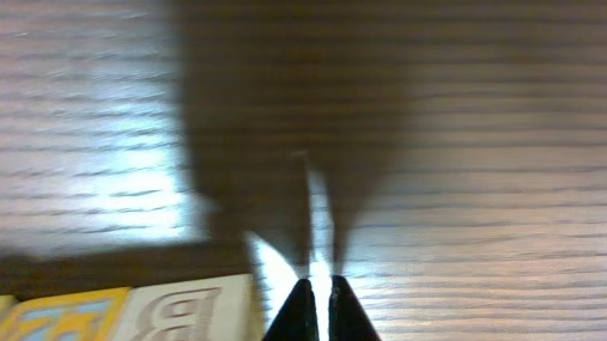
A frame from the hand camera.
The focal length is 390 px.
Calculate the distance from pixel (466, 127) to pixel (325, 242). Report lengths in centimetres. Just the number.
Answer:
4.3
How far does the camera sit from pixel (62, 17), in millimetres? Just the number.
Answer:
73
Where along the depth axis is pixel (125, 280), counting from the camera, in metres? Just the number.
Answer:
0.101
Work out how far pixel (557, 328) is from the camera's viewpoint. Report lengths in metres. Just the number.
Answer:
0.116
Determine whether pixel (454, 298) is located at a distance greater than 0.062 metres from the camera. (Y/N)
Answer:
Y
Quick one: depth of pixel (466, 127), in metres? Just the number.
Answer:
0.085
